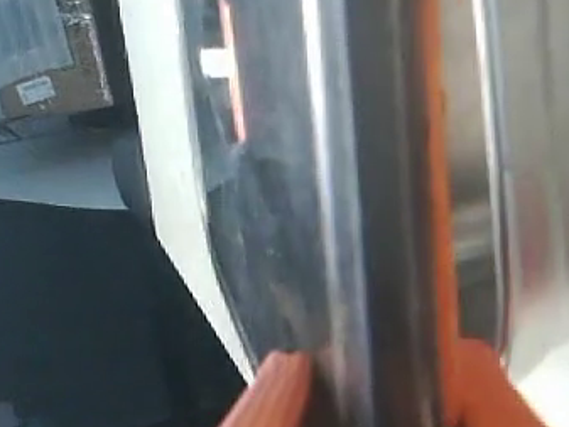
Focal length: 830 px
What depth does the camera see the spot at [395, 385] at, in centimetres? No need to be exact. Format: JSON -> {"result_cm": 8}
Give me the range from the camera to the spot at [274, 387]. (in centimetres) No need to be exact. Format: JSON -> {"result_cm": 10}
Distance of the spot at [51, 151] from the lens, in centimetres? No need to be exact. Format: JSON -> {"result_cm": 228}
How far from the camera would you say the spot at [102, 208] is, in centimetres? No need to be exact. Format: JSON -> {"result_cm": 128}
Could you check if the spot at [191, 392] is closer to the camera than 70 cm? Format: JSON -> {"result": false}
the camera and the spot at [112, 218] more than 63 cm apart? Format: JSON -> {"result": true}
